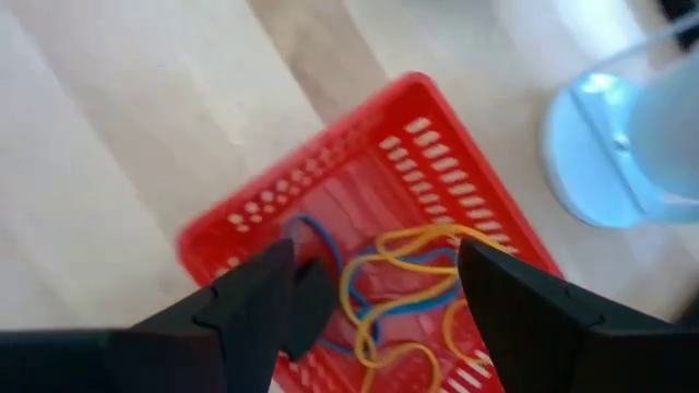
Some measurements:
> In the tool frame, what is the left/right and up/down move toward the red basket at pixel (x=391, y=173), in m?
Right by 0.012 m, then up by 0.000 m
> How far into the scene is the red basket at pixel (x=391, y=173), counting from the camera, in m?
Roughly 0.190 m
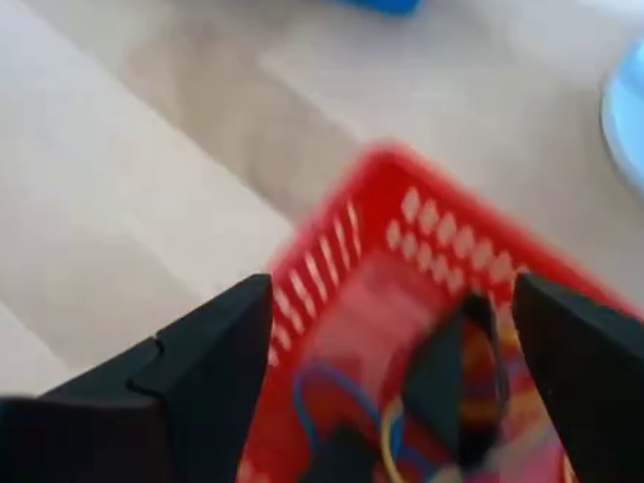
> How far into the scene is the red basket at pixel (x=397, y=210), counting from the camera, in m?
Roughly 0.168 m
